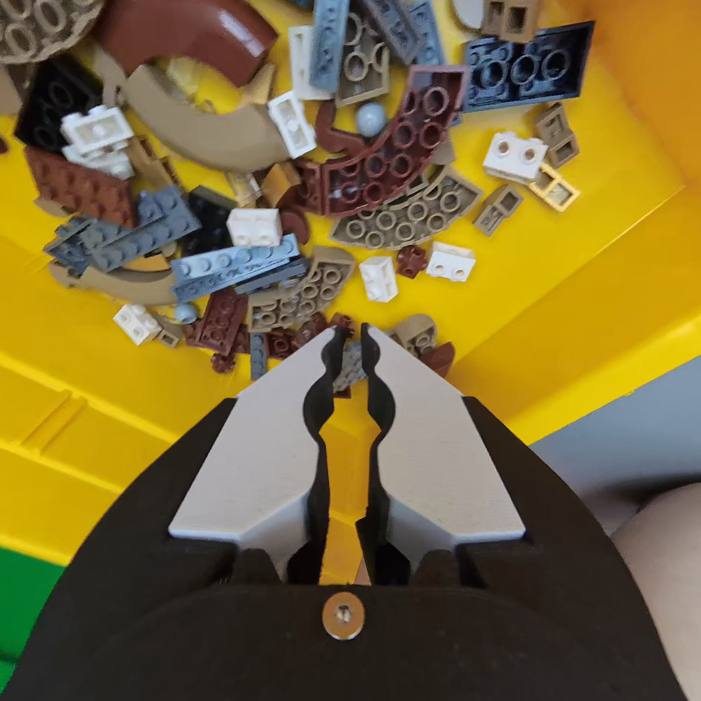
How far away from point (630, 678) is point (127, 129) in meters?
0.17

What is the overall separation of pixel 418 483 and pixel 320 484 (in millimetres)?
20

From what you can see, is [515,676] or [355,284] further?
[355,284]

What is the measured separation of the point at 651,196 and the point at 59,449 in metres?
0.23

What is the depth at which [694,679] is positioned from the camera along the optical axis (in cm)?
15.7

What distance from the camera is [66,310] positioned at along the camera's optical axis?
0.16 meters

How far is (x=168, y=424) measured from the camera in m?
0.15

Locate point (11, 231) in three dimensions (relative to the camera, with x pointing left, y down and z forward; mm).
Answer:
(142, -49, 157)

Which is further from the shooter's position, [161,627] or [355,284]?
[355,284]

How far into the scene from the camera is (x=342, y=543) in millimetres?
174

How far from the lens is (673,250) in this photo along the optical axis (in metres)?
0.12

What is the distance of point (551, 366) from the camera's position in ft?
0.43

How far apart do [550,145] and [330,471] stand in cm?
16.7

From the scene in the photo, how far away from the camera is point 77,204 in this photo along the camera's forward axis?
0.13m

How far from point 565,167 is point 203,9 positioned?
11.7cm

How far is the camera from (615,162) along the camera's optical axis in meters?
0.12

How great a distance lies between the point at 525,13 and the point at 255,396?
0.12 meters

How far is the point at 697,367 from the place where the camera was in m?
0.17

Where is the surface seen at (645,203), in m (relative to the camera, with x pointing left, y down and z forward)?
(-0.104, -0.051, 0.129)

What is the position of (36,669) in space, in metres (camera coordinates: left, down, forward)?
(0.042, 0.043, 0.048)
